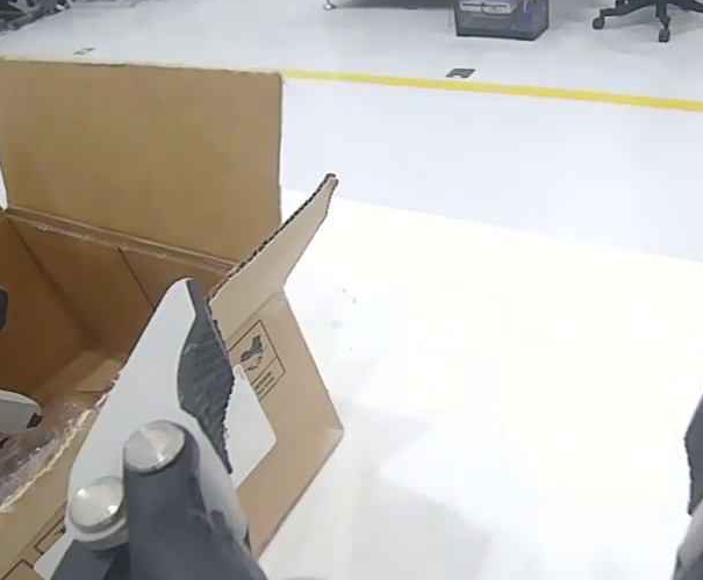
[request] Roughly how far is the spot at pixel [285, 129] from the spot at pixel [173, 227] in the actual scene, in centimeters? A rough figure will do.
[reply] 210
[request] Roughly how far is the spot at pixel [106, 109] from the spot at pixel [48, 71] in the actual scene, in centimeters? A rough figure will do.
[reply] 6
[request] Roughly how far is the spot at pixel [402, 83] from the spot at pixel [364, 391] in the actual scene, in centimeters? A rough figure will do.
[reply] 236
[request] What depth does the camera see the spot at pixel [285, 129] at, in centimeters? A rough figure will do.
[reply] 244
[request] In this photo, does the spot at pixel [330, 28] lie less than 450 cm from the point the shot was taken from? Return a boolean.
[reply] True
